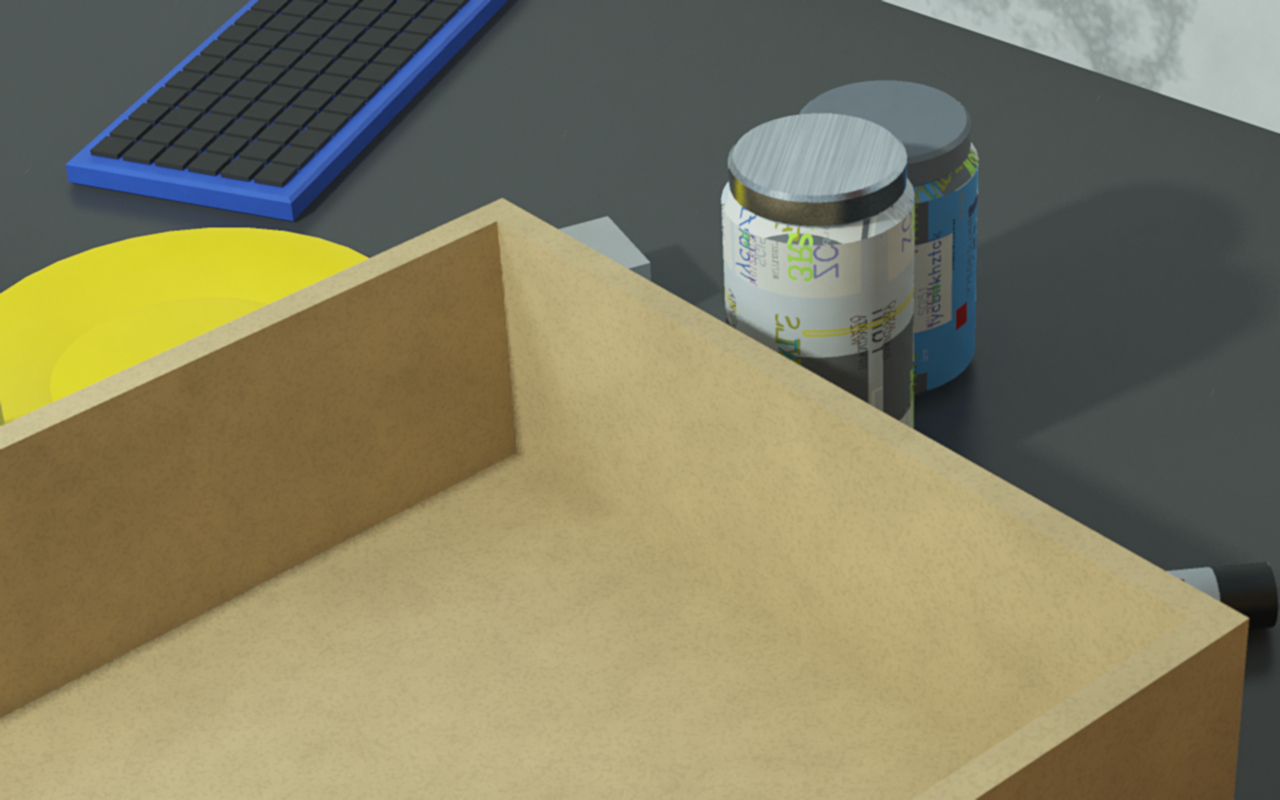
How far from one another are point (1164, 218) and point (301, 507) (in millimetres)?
471

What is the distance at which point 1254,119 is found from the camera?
1.520m

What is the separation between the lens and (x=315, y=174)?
4.913ft

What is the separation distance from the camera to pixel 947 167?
127.0cm

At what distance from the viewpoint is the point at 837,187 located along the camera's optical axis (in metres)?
1.181

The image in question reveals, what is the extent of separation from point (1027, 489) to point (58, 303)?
469 millimetres

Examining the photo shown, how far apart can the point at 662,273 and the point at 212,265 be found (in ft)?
0.710

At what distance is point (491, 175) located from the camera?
1515 mm

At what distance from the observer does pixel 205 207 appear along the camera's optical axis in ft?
4.925

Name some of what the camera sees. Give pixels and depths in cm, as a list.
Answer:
- keyboard [278,102]: 155.6 cm

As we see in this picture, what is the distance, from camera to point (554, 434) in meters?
1.270

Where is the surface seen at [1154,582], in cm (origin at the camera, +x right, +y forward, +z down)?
(17.5, 101.2, 6.2)

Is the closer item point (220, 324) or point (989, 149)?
point (220, 324)

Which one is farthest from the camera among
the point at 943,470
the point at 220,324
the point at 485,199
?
the point at 485,199

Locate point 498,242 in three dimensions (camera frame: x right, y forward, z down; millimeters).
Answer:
(-59, 1242, -66)

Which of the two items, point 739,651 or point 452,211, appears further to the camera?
point 452,211

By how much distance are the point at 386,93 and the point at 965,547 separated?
1.933ft

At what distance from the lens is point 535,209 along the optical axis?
1.484m
